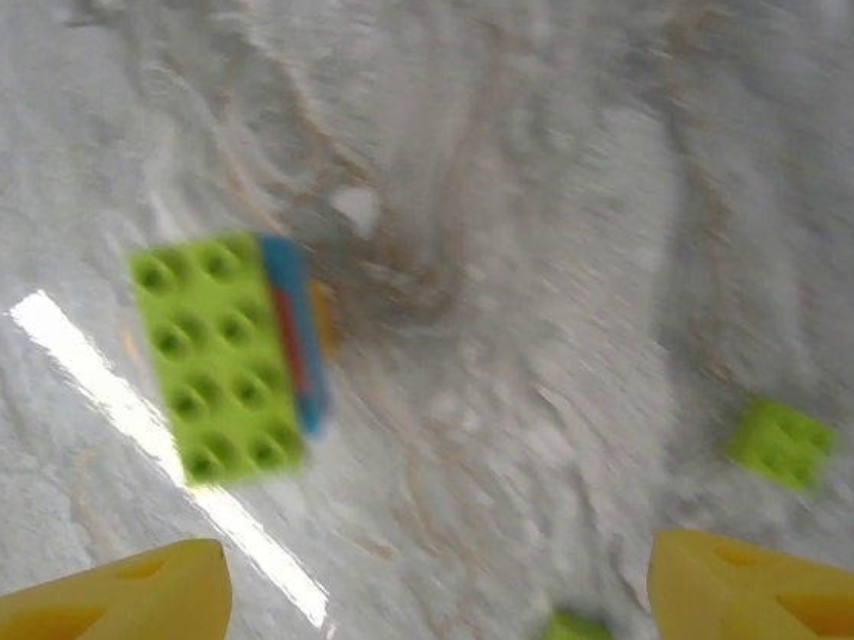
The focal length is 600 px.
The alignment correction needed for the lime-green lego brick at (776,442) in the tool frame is 15 cm right and 8 cm down.
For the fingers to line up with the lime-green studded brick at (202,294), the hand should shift 6 cm left.
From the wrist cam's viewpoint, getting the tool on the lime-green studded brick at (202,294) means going up.
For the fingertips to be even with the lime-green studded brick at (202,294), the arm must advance 7 cm.
